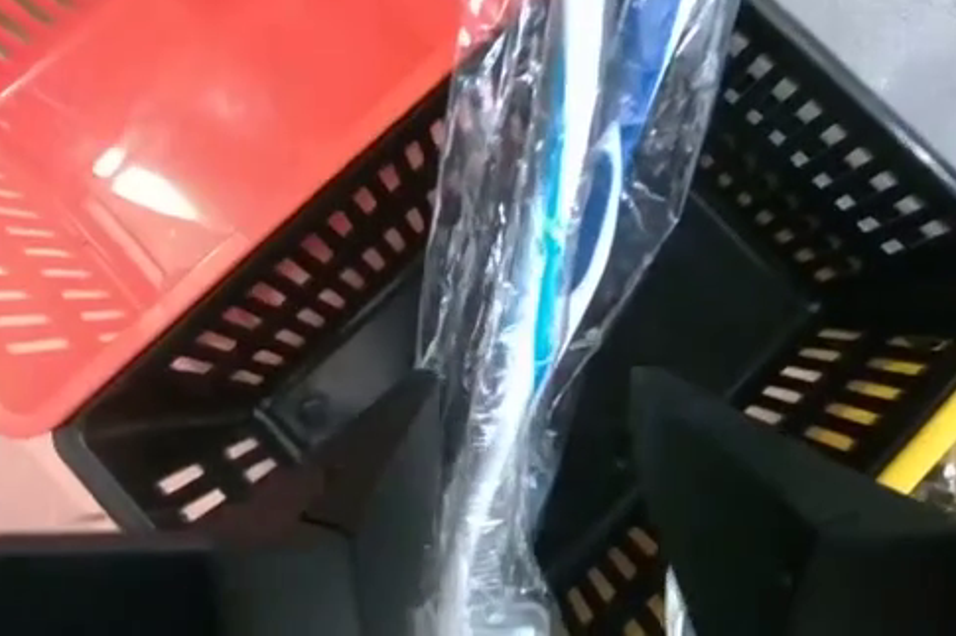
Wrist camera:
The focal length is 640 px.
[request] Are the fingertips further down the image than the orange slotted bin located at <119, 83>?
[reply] yes
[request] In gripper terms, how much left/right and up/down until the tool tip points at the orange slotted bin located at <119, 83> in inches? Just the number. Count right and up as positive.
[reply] (-4.4, +1.8)
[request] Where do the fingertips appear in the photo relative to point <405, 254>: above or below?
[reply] below
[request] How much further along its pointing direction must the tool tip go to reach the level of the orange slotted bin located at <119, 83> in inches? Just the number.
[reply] 3.3
